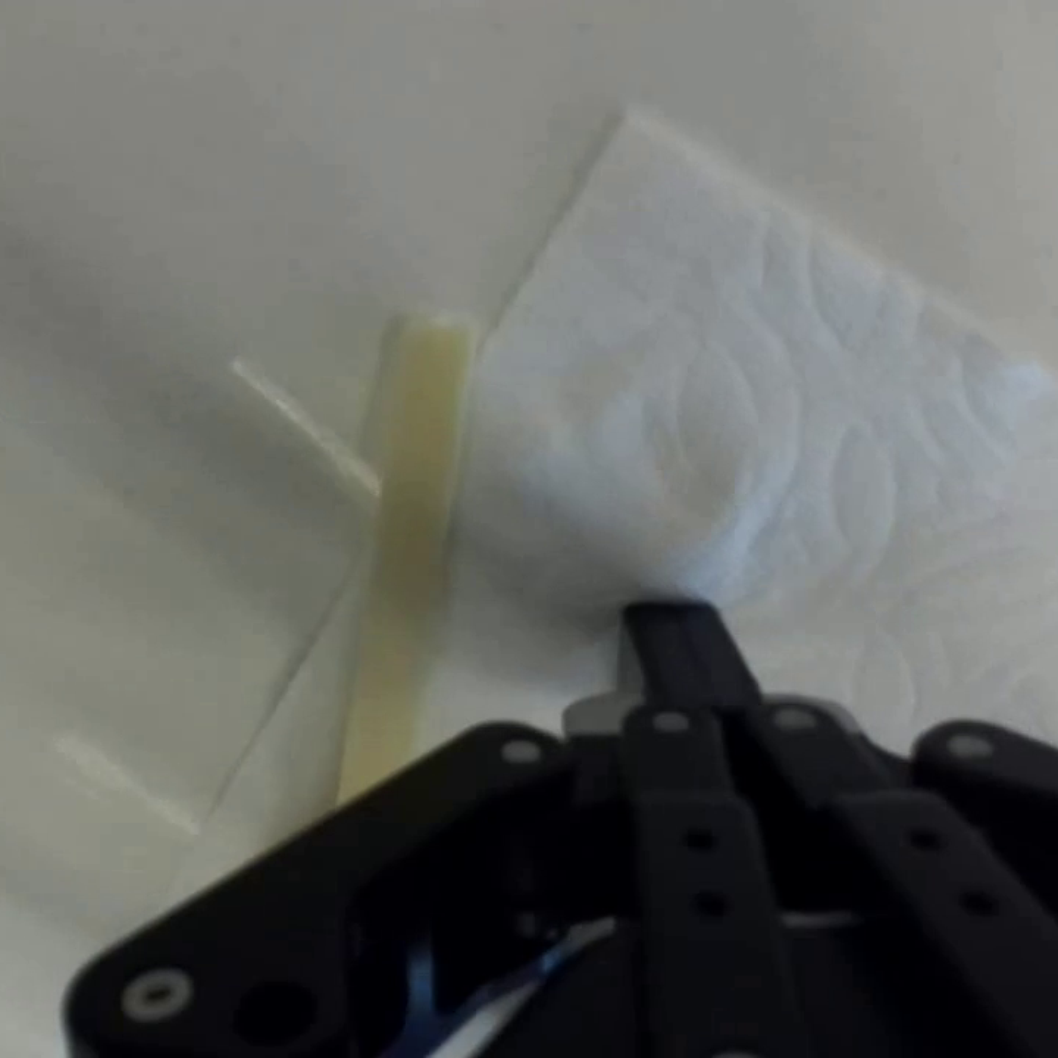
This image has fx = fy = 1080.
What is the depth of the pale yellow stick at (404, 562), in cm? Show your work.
Physical size ~ 1.2 cm
Edge pixels: (372, 560), (448, 567)
Size in the image = sqrt((448 - 372)**2 + (567 - 560)**2) = 76 px
Distance = focal length * physical size / size in the image = 1080 * 1.2 / 76 = 17.1 cm
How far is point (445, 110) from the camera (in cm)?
12.8
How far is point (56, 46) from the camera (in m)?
0.124
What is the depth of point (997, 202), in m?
0.134
